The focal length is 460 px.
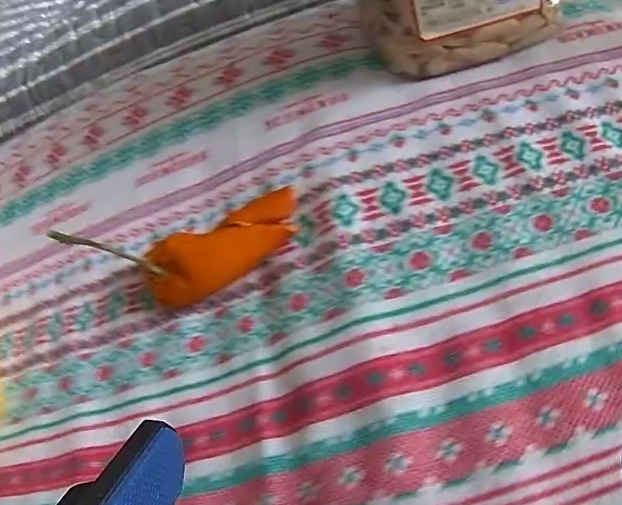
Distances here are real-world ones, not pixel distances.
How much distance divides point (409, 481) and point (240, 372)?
66 millimetres

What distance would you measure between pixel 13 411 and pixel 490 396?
0.639ft

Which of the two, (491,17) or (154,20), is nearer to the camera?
(491,17)

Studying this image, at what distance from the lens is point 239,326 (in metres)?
0.174

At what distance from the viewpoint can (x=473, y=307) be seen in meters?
0.148

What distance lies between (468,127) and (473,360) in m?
0.091

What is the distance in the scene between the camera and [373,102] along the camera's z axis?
0.206 metres

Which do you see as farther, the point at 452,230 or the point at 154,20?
the point at 154,20

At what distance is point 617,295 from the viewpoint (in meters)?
0.132

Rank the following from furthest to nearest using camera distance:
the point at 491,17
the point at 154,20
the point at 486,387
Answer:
the point at 154,20 → the point at 491,17 → the point at 486,387

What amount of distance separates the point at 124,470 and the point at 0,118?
0.314m

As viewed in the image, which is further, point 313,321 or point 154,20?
point 154,20

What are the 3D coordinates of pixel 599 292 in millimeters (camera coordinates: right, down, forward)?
(85, 12, 135)

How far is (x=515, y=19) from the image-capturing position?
0.613ft

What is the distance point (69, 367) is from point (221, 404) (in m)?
0.079

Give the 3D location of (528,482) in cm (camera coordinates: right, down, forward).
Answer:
(5.6, 6.2, 11.7)

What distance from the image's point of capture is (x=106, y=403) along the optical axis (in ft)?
0.587

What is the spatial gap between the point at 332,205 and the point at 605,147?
0.102 metres

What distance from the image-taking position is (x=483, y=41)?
195mm

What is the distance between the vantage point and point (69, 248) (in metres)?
0.227

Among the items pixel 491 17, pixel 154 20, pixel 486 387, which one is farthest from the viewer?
pixel 154 20

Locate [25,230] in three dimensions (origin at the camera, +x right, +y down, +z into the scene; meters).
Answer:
(-0.156, -0.011, 0.247)

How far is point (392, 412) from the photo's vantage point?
0.141 meters
